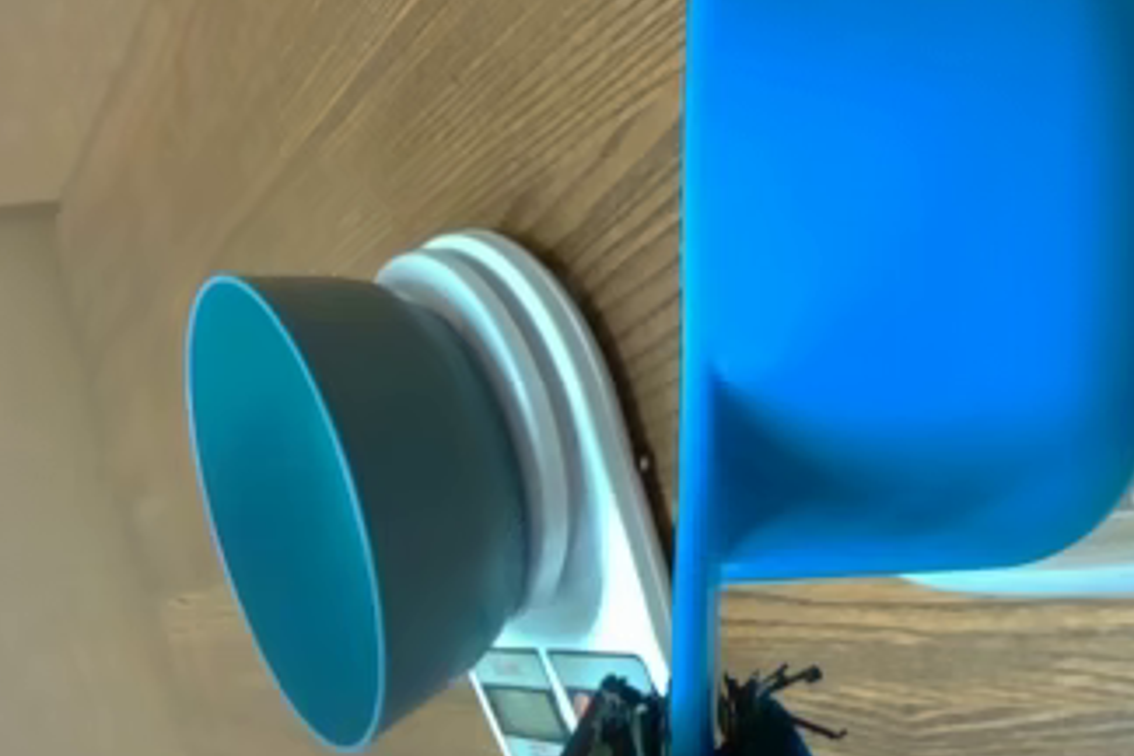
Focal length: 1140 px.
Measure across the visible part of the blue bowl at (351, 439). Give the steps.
Physical size ~ 13.7 cm
Edges: (297, 278), (426, 696)
Size in the image = sqrt((426 - 297)**2 + (696 - 278)**2) = 437 px
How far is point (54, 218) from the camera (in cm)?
107.6
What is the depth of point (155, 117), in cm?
76.2
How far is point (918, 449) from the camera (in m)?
0.099
